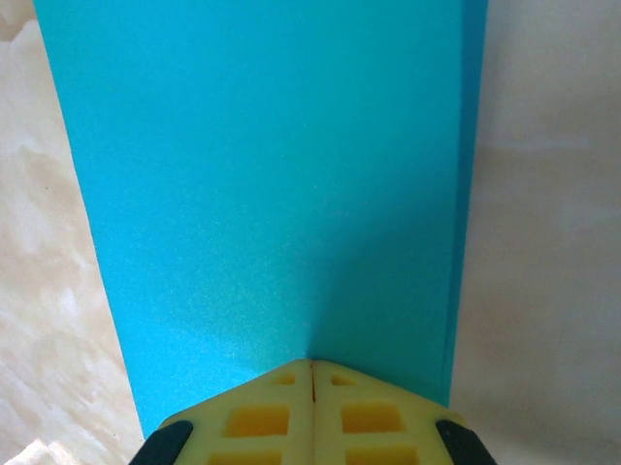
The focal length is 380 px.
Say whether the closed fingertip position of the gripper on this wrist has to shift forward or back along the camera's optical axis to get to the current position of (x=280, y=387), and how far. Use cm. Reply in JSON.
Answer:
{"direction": "back", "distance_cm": 1.7}

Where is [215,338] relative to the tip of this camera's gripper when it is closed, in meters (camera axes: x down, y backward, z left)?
(-0.008, -0.008, 0.026)

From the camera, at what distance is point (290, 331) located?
3.49 inches

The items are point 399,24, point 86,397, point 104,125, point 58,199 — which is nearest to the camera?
point 399,24

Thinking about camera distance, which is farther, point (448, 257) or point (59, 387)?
point (59, 387)

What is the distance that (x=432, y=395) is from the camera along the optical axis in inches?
3.10

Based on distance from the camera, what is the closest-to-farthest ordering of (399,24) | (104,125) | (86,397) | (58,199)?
(399,24) < (104,125) < (58,199) < (86,397)

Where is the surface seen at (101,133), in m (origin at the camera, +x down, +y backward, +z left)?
(-0.026, -0.095, 0.053)

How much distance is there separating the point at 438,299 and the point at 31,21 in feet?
0.383

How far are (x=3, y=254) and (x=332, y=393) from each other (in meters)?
0.140

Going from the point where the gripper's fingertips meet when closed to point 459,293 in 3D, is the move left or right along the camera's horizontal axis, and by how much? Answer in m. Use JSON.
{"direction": "right", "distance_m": 0.027}

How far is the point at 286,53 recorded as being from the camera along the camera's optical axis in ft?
0.222

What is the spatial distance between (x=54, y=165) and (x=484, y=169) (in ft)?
0.374

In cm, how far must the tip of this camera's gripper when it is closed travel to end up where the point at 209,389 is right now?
3.6

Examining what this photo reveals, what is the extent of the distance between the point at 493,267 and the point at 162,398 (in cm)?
10.9

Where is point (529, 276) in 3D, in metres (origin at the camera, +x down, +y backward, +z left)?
(0.007, -0.064, -0.037)

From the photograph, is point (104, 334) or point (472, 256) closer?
point (472, 256)

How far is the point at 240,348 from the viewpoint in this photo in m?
0.098

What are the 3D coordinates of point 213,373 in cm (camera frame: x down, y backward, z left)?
(3.8, -10.6, 2.7)

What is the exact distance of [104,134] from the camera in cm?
9.5

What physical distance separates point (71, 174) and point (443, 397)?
0.370ft

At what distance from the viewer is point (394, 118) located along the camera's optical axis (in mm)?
64

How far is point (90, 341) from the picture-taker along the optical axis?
0.135 m

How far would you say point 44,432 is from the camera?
0.182 metres

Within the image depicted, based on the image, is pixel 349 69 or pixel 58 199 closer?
pixel 349 69

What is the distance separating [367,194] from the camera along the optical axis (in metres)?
0.070
